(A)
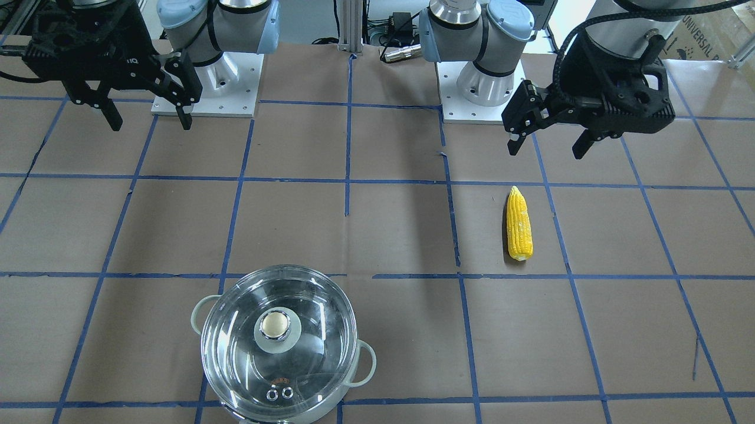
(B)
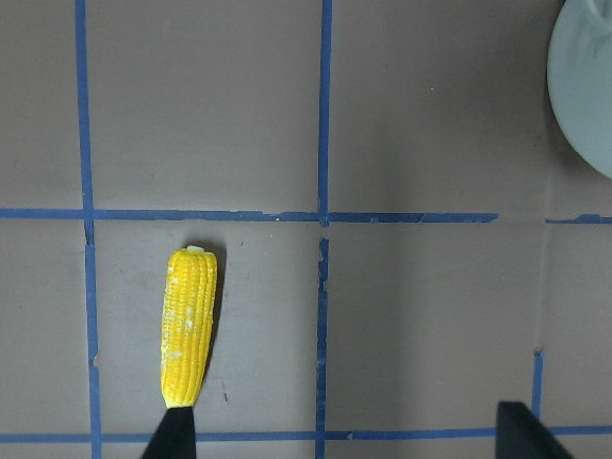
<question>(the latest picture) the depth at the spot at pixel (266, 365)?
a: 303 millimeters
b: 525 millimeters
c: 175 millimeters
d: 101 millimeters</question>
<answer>b</answer>
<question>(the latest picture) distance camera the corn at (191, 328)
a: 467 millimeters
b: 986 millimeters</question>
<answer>a</answer>
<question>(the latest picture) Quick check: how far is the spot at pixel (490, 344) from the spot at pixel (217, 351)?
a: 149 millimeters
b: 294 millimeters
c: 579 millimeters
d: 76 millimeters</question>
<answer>b</answer>
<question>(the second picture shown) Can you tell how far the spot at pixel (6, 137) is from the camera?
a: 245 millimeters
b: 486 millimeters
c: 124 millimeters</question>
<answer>b</answer>
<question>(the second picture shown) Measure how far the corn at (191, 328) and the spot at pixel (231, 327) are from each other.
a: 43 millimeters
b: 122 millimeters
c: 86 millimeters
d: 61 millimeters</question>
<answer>d</answer>
